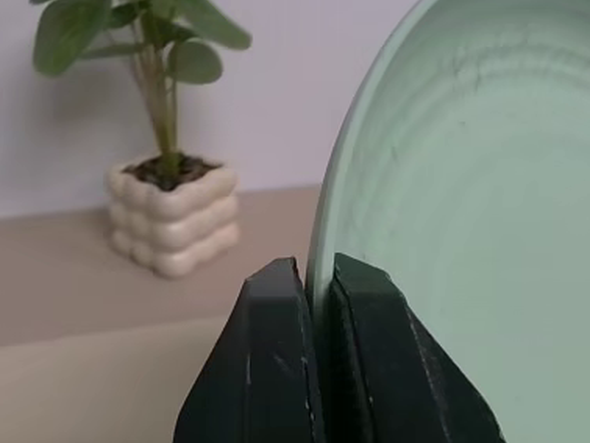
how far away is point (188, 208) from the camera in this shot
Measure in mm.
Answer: 509 mm
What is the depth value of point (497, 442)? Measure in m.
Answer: 0.065 m
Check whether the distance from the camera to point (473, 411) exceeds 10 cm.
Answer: no
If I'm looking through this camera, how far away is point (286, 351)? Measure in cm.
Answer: 7.1 cm
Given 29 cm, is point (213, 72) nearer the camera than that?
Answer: no
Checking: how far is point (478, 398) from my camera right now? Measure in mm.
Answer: 68 mm
